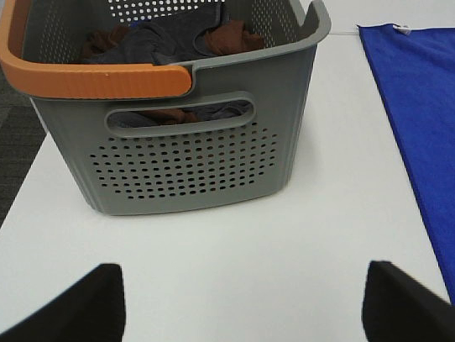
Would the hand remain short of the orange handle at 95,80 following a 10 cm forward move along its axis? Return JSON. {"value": true}
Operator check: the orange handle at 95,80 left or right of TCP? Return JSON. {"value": "left"}
